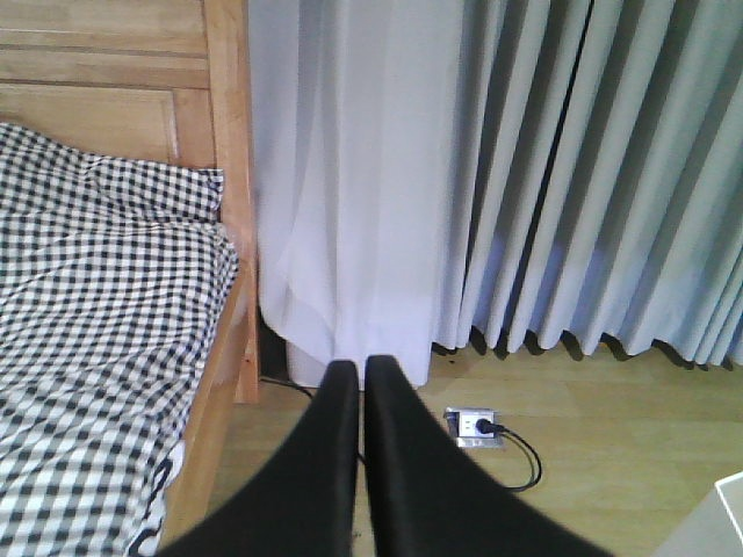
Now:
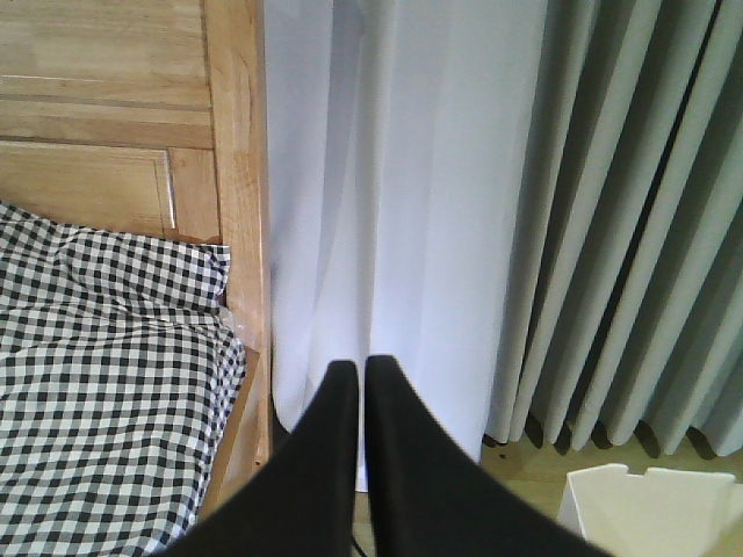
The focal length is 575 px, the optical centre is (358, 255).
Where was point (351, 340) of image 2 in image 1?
[322, 254]
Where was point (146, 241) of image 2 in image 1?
[156, 166]
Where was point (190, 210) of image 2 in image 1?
[191, 140]
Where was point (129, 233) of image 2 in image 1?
[142, 160]
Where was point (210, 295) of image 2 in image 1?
[208, 209]
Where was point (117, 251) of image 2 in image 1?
[134, 172]
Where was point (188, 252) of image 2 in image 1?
[190, 174]
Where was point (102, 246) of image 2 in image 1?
[122, 169]
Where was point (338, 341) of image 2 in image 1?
[311, 255]
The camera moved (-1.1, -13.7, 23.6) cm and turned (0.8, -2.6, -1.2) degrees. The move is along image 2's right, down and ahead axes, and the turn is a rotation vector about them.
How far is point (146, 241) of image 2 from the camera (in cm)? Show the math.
Same point in image 1: (156, 166)
Lens distortion: small
Corrected for the turn = (156, 166) rotated by (-0.8, 2.6, 1.2) degrees = (187, 172)
Disparity in y = 172 − 241 = -69 px
Pixels from centre = 172 − 255 = -83 px
Depth = (focal length × move down − pixels from centre × move ahead) ÷ disparity = (575 × (-13.7) − (-83) × 23.6) ÷ (-69) = (-7877.5 − (-1958.8)) ÷ (-69) = -5918.7 ÷ (-69) = 85.8 cm
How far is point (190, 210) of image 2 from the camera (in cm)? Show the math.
Same point in image 1: (191, 140)
Lens distortion: small
Corrected for the turn = (191, 140) rotated by (-0.8, 2.6, 1.2) degrees = (222, 146)
Disparity in y = 146 − 210 = -64 px
Pixels from centre = 146 − 255 = -109 px
Depth = (focal length × move down − pixels from centre × move ahead) ÷ disparity = (575 × (-13.7) − (-109) × 23.6) ÷ (-64) = (-7877.5 − (-2572.4)) ÷ (-64) = -5305.1 ÷ (-64) = 82.9 cm
